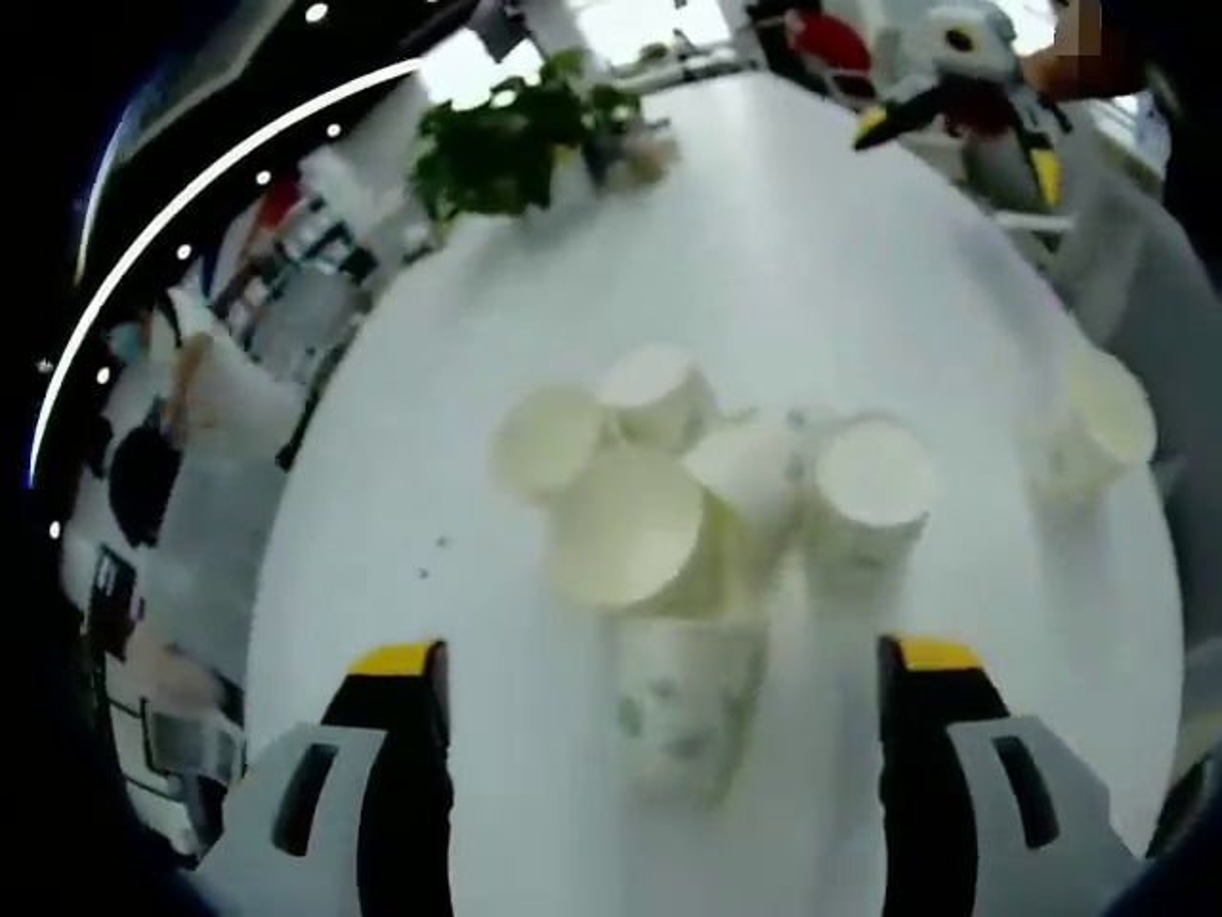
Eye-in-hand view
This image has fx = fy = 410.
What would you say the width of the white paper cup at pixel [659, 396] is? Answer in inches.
2.1

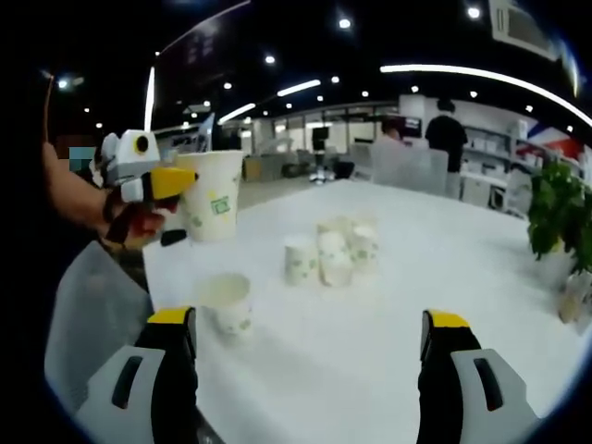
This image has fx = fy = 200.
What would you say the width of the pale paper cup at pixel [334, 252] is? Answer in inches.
2.0

